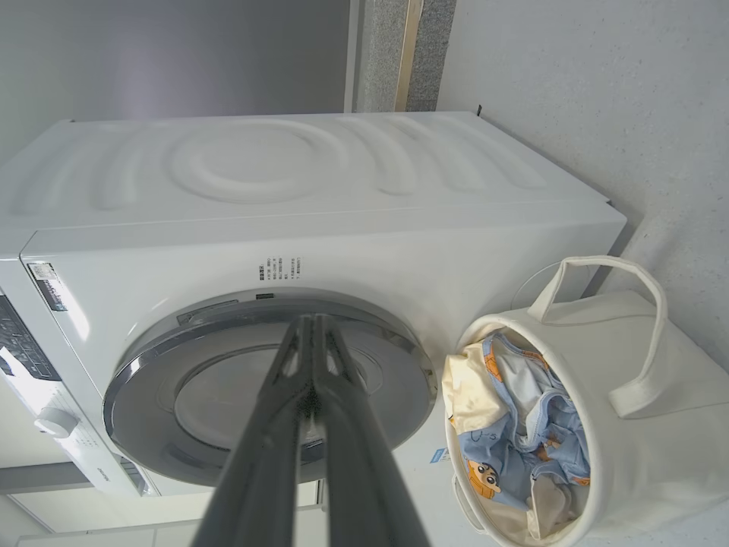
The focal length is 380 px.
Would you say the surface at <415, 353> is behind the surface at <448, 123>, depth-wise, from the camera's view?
No
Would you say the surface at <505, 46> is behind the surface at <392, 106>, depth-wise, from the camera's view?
No
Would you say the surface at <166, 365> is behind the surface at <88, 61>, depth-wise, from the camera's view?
No
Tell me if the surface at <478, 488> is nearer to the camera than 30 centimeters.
No
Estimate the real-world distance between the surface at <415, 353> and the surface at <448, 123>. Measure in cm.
About 48.2 centimeters
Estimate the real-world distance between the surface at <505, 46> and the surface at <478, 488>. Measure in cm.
About 75.5 centimeters
